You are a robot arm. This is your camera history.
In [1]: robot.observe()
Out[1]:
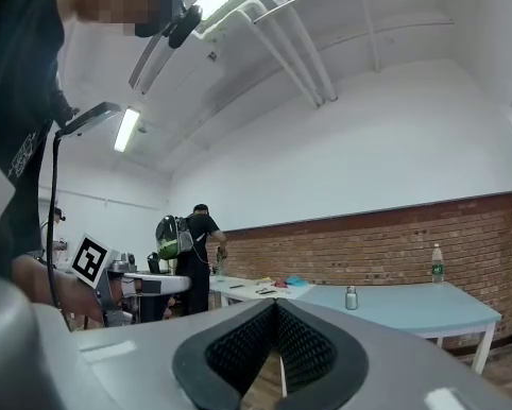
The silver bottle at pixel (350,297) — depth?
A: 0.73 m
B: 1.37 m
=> A
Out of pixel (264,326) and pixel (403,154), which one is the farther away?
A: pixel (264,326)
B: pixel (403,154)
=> B
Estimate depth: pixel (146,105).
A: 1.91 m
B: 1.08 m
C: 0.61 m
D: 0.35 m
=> A
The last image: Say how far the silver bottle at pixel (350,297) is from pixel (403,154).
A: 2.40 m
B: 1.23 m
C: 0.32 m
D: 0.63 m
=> B
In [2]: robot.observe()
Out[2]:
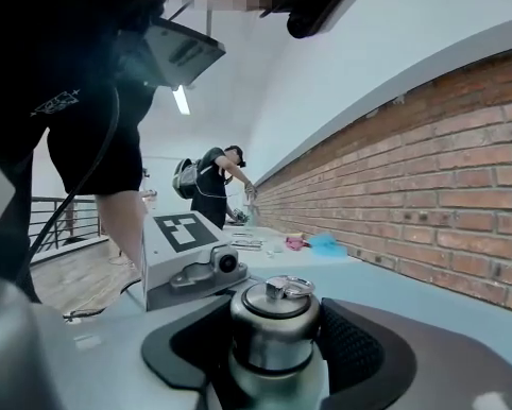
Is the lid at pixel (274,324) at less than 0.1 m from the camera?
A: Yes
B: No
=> A
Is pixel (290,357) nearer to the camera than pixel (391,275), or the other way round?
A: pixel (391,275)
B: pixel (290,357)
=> B
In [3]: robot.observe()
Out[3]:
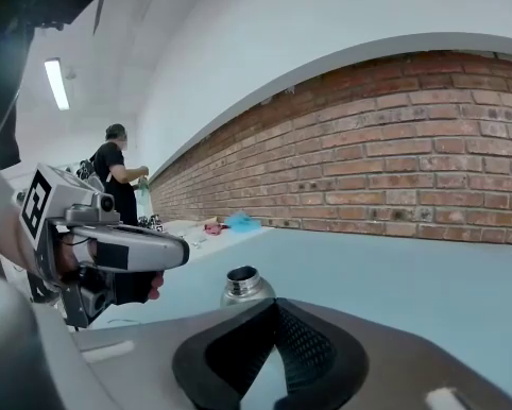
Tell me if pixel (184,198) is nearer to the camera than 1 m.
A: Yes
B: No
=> B
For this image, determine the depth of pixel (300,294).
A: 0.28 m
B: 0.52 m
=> A
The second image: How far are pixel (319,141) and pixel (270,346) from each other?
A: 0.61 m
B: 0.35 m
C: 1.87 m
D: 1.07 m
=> D
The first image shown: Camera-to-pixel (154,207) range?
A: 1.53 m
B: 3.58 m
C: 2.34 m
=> B
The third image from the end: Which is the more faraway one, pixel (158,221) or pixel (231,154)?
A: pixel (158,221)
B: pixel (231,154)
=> A
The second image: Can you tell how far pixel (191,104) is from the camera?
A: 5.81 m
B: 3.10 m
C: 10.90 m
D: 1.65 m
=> B
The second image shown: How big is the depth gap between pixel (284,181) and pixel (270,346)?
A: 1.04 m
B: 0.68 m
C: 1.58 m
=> C
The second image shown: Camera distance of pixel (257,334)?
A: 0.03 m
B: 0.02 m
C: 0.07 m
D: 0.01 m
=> C
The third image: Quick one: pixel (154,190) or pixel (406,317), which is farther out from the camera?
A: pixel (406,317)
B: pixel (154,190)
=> B
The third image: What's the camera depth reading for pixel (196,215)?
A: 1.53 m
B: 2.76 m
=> A
